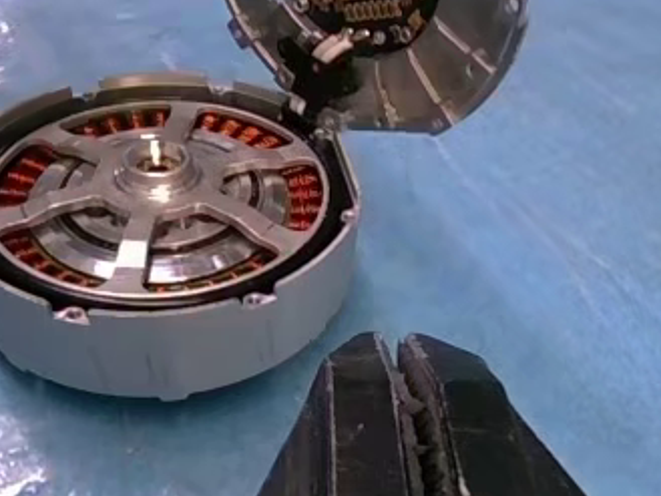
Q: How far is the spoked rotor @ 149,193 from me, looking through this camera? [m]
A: 0.173 m
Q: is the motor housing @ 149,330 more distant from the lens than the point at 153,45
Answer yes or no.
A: No
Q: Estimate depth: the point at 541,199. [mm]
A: 242 mm
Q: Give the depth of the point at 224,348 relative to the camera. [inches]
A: 6.1 in
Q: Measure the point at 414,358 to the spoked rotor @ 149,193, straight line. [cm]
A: 10.1 cm
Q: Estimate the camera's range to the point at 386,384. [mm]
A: 82 mm
